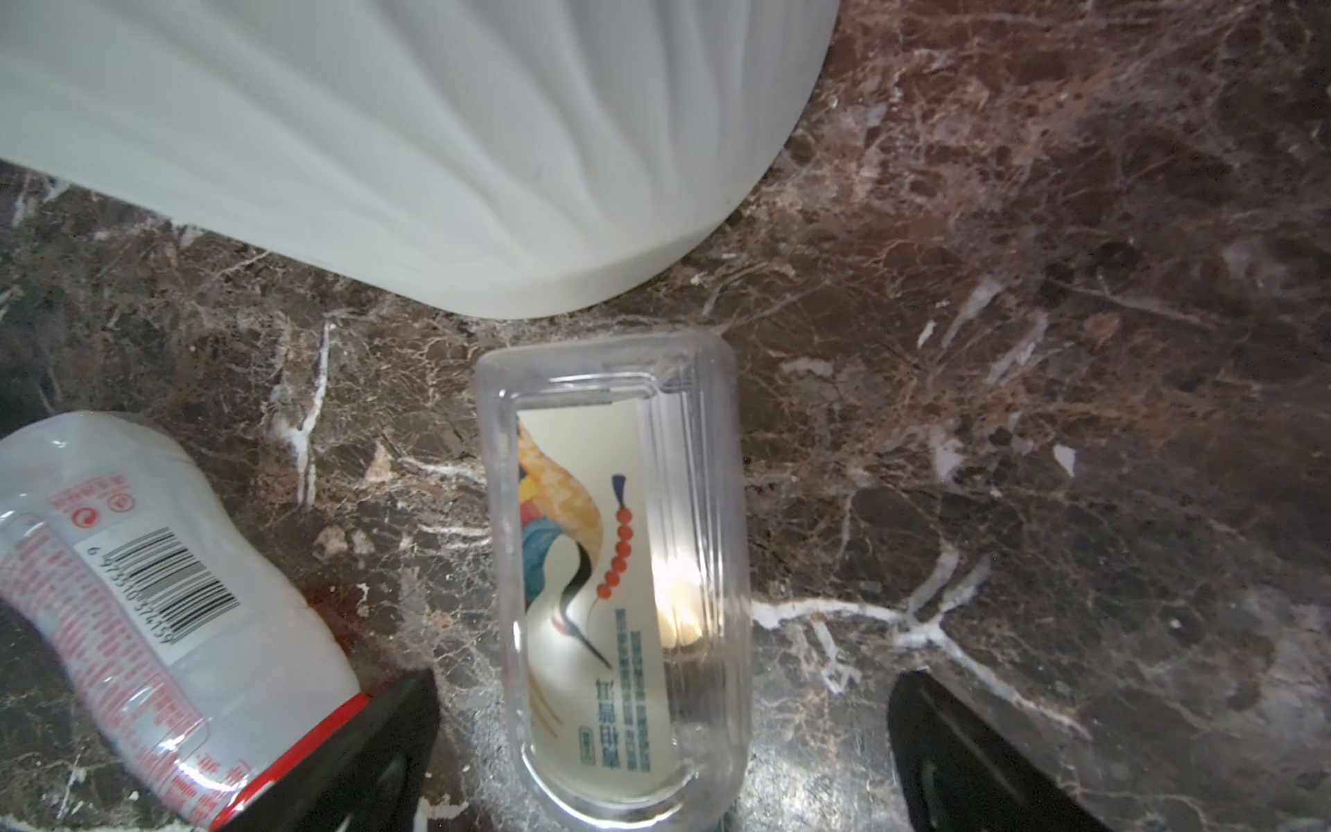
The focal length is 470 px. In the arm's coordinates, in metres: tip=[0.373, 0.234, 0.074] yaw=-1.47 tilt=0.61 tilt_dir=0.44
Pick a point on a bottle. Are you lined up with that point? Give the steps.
Bottle: at (205, 663)
Going straight down, the gripper lands at: (662, 694)
Offset right in the image ≈ -0.141 m
Offset up in the image ≈ -0.011 m, after correcting for the viewing angle (in raw pixels, the point is above the landing spot)
Image right, in the arm's axes = (cos(yaw), sin(yaw)) = (cos(-1.47), sin(-1.47)) = (0.101, -0.995)
Image up, in the arm's axes = (-sin(yaw), cos(yaw)) = (0.995, 0.101)
Move = offset right * image right + offset up * image up = -0.141 * (0.101, -0.995) + (-0.011) * (0.995, 0.101) = (-0.025, 0.139) m
Goal = tip + move = (0.373, 0.234) + (-0.025, 0.139) = (0.348, 0.373) m
Length of the move = sqrt((-0.025)^2 + 0.139^2) = 0.141 m
Lined up (within 0.02 m)? 0.141 >= 0.02, so no
